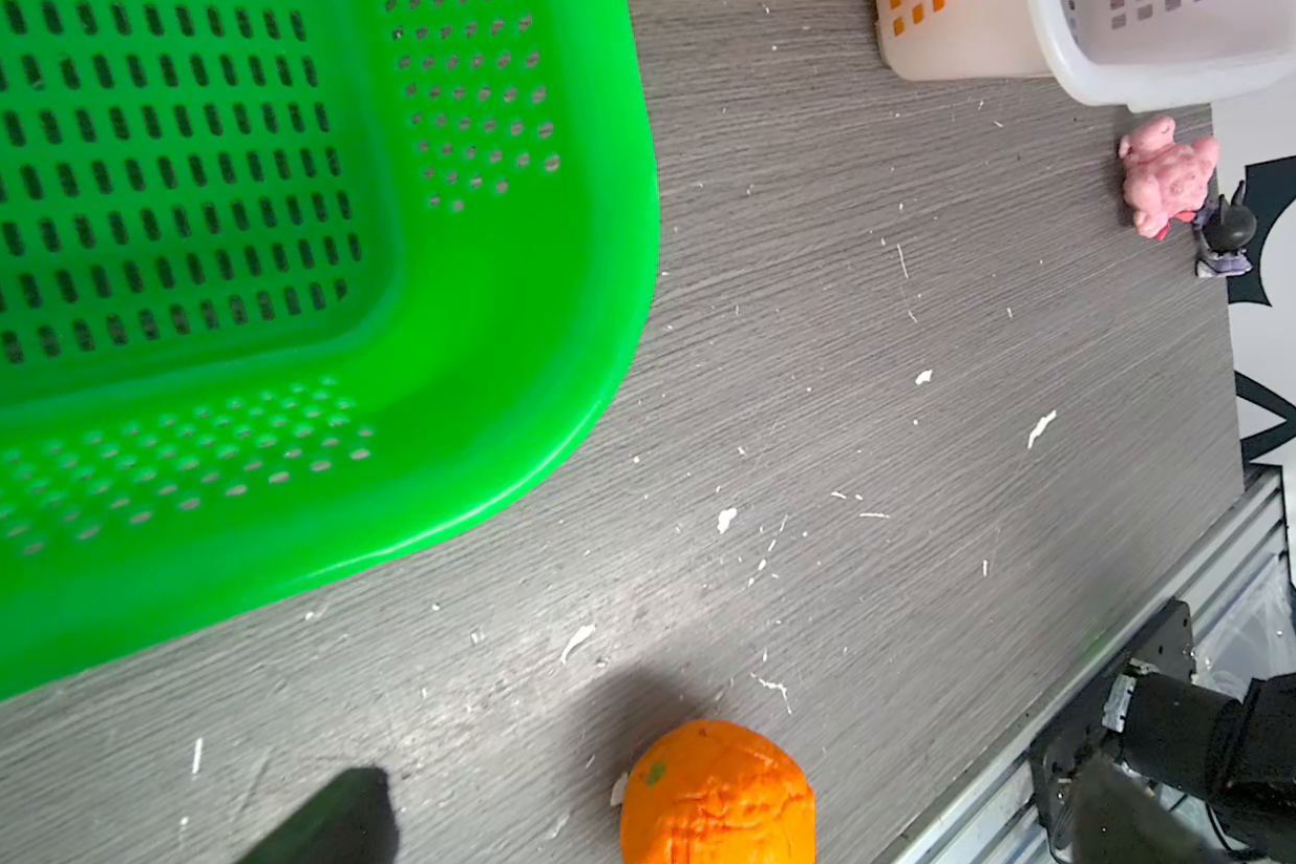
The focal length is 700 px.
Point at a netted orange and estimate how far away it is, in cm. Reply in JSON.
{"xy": [720, 797], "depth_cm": 23.2}
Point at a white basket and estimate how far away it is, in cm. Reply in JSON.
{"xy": [1147, 1], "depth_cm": 41.3}
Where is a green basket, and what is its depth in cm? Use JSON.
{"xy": [174, 203], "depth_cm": 18.4}
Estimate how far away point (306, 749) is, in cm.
21.0
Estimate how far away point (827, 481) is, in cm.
32.8
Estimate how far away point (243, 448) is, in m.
0.15
